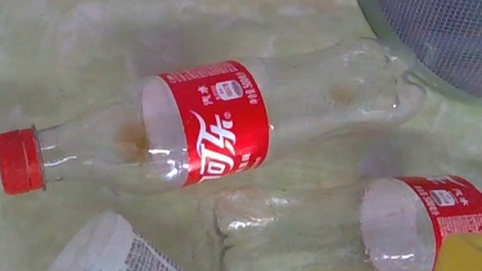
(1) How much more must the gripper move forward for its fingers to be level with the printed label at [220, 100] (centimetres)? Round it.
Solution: 14 centimetres more.
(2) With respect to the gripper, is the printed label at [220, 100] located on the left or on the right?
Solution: Right, as far as I can tell.
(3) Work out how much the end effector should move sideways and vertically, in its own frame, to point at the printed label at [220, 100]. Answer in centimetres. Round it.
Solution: You'd move 2 centimetres right and 6 centimetres down.
